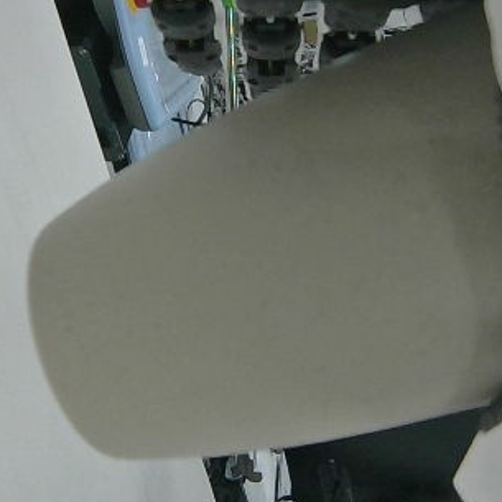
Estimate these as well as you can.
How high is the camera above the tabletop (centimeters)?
It's 21.8 cm up.
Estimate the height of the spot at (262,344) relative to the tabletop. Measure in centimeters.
Its height is 19.7 cm.
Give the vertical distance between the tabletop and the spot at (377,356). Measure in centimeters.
It's 21.3 cm up.
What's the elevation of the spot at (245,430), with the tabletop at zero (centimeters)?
It's 19.1 cm up.
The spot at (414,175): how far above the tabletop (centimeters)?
Its height is 22.1 cm.
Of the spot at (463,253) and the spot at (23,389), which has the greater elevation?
The spot at (463,253) is higher.
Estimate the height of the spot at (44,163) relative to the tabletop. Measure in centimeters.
It's 0.0 cm up.
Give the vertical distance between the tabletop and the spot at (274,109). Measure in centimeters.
Its height is 20.1 cm.
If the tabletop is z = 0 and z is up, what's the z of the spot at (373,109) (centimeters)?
It's 21.6 cm up.
